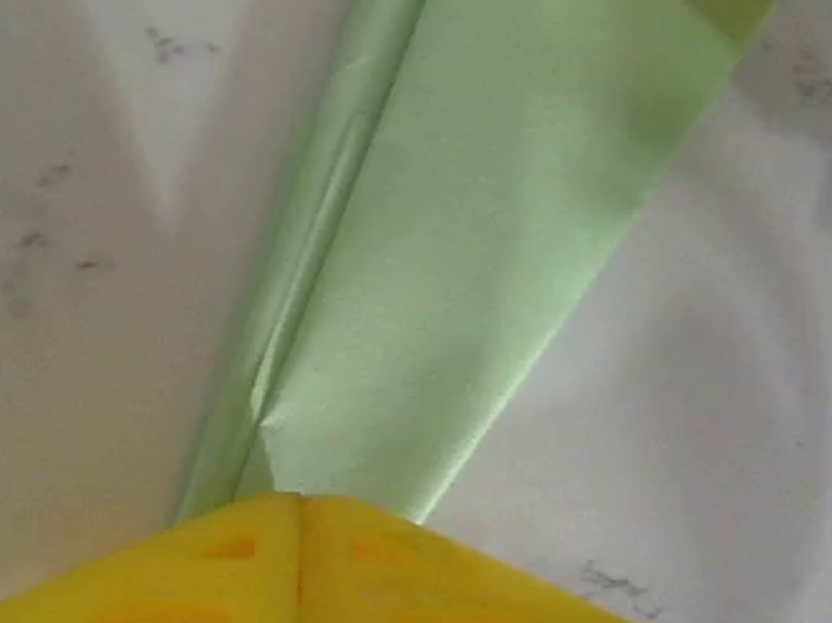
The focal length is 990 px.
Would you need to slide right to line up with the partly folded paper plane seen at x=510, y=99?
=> yes
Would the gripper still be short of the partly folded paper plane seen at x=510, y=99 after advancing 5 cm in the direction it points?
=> no
